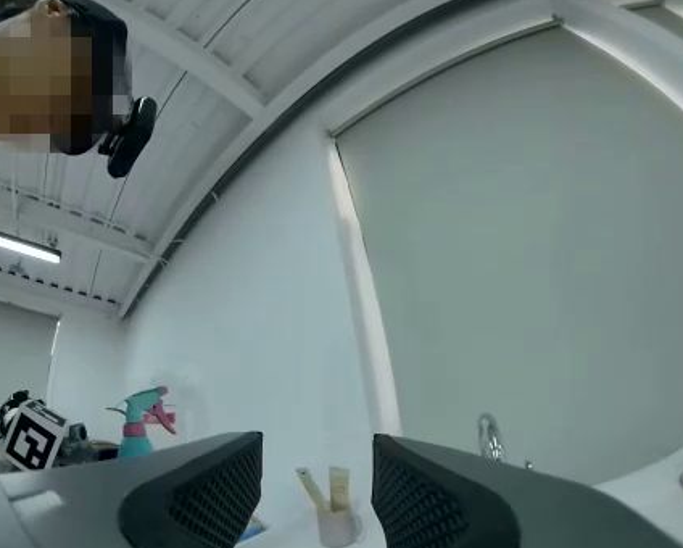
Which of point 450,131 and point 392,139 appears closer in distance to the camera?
point 450,131

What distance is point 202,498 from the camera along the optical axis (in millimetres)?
45

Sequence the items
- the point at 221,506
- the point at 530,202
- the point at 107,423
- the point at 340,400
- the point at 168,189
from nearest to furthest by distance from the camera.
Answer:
the point at 221,506 < the point at 340,400 < the point at 530,202 < the point at 168,189 < the point at 107,423

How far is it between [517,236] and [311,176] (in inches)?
33.22

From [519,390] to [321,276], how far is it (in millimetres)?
677

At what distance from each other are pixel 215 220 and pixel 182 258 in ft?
1.78

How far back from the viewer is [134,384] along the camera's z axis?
1.89 m

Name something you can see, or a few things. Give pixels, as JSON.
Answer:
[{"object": "spray bottle", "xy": [140, 418]}]

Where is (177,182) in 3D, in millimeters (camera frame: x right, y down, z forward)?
(-1299, -794, 1731)

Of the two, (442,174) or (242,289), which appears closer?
(442,174)

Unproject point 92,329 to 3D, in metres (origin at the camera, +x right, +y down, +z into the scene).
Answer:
(-3.729, 0.659, 2.532)

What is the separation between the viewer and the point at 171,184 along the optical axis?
1.73 metres

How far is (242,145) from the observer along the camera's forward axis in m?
1.46

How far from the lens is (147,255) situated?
2.08 metres

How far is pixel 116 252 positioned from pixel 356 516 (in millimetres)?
2857

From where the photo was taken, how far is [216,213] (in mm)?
1689

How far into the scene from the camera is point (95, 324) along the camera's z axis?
2601mm

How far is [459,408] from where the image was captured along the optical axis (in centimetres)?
57.6
